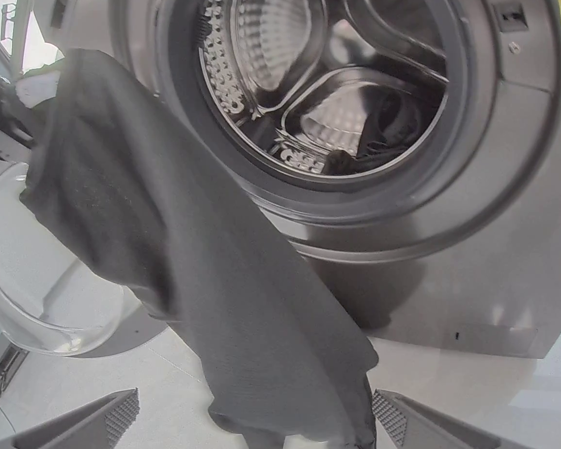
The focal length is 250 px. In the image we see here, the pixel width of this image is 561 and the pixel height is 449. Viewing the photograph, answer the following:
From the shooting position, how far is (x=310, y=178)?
0.371 metres

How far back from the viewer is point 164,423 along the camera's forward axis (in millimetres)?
475

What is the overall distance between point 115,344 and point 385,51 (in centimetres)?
69.8

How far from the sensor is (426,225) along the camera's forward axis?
26.7 cm

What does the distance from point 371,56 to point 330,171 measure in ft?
0.771

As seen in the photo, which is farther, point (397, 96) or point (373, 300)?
point (373, 300)

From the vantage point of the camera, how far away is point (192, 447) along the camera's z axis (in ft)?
1.317

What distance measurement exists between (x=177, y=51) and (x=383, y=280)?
0.401 m

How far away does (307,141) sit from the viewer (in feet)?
1.964

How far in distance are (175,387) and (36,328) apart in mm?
411

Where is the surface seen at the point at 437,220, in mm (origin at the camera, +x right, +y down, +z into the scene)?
(170, -9, 256)

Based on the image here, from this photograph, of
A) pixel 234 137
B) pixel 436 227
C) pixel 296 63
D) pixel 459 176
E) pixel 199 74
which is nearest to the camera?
pixel 459 176

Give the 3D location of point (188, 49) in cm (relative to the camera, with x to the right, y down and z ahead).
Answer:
(-10.7, -22.4, 27.5)

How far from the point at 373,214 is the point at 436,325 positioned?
0.230 metres

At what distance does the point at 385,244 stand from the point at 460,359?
0.272 m

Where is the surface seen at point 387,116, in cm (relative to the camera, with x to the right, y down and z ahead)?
(14.6, -14.8, 32.6)

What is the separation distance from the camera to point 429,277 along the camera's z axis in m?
0.300

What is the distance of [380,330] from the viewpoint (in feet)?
1.431

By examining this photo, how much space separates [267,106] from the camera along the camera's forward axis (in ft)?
1.892

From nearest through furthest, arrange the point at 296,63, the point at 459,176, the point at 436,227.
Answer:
the point at 459,176, the point at 436,227, the point at 296,63

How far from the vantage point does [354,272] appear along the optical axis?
36.4 centimetres

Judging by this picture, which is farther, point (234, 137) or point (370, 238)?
point (234, 137)
